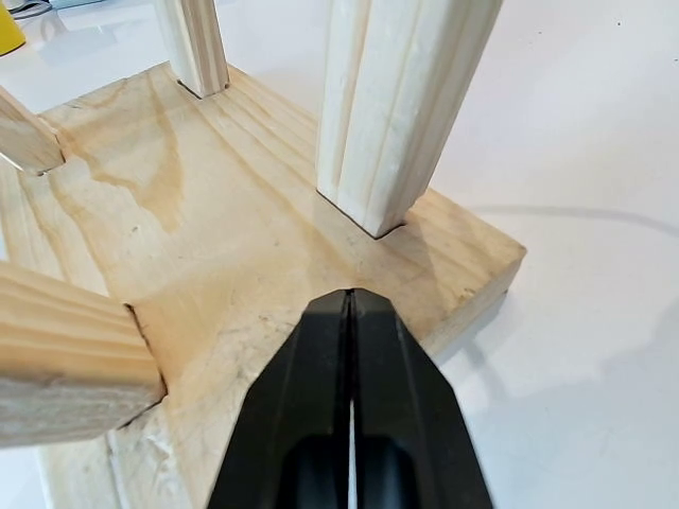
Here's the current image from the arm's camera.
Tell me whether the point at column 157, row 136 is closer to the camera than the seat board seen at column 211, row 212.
No
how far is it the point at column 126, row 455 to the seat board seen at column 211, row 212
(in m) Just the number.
0.090
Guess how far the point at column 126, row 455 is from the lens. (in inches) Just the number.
3.4
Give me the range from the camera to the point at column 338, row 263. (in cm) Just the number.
11.6
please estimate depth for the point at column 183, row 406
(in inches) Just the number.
3.7
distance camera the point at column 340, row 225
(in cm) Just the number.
12.5
